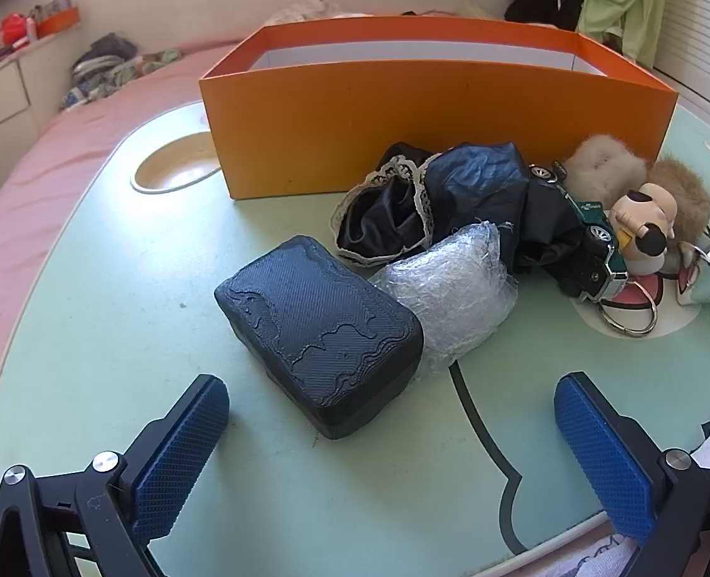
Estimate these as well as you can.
Between the surface at (276, 435) and the mint-green table at (98, 330), which is at greater depth? the mint-green table at (98, 330)
Compare the depth of the surface at (341, 184) and the surface at (294, 376). Which is farther? the surface at (341, 184)
The surface at (648, 375) or the surface at (515, 139), which one's closer? the surface at (648, 375)
I want to know how far the surface at (194, 286) is from the camera. Report lengths in millimetres. 159 mm
Is the surface at (524, 116) at less than 300 mm from the camera? True or false? true
